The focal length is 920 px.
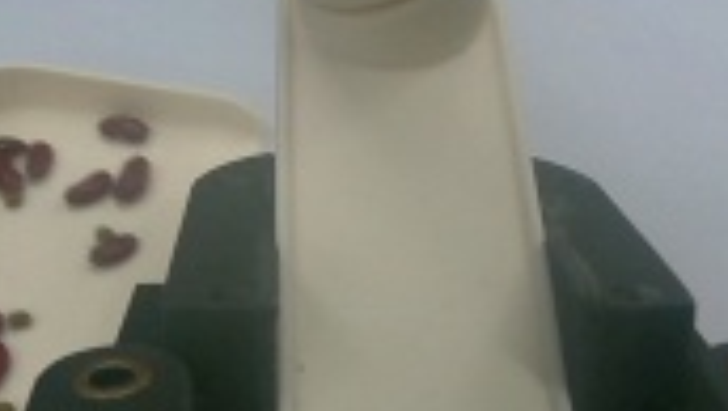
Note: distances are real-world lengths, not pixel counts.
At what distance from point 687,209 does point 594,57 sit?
73 mm

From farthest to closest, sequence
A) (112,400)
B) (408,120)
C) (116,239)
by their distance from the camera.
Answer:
(116,239)
(408,120)
(112,400)

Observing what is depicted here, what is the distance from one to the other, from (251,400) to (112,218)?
0.663ft

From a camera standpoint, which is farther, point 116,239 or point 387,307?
point 116,239

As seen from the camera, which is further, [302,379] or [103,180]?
[103,180]

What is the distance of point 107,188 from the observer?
277mm

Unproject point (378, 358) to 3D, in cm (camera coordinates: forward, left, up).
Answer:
(8.1, -0.1, -1.3)

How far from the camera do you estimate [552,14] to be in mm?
339

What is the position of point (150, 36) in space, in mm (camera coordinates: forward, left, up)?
(330, 77, 61)

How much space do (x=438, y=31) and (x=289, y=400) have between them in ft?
0.142

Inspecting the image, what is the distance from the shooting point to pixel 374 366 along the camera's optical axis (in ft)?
0.264

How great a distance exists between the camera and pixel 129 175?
280 millimetres

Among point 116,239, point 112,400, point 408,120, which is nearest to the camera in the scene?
point 112,400

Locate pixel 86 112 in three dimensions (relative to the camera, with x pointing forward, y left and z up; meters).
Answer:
(0.296, 0.090, 0.030)

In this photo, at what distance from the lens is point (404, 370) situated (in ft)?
0.263

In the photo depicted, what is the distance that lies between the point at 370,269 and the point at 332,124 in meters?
0.017

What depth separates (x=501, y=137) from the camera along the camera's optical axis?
0.095m

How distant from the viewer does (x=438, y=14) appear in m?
0.098

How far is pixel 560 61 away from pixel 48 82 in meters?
0.171

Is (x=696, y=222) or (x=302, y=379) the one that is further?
(x=696, y=222)

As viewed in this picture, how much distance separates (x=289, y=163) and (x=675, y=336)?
0.040 meters

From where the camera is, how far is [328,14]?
3.95 inches

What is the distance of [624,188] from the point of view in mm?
280
